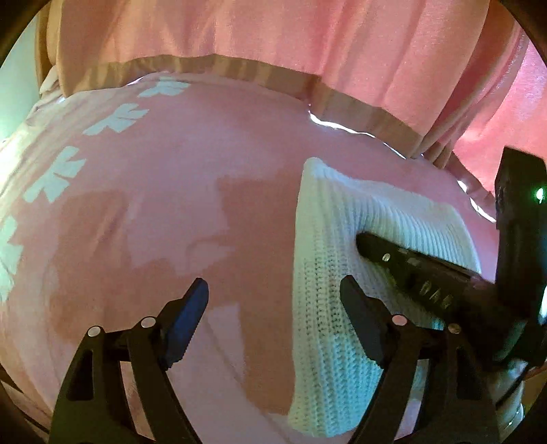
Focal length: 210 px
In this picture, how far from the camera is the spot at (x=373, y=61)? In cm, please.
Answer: approx. 25.1 centimetres
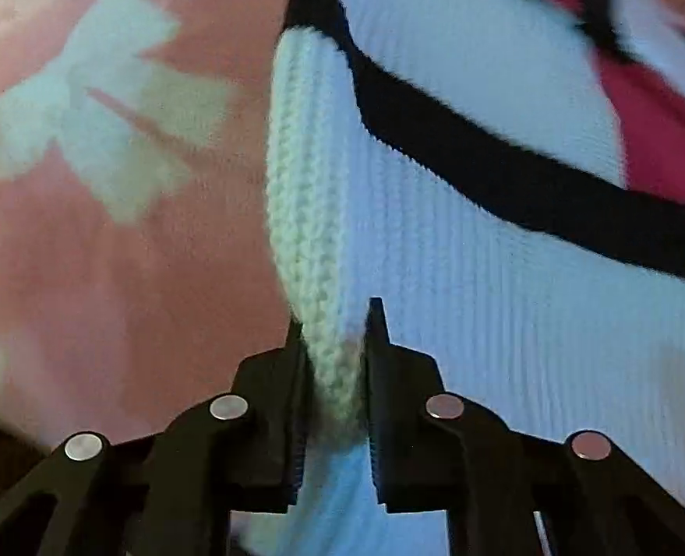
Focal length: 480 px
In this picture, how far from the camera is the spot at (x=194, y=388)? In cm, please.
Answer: approx. 15.6 centimetres
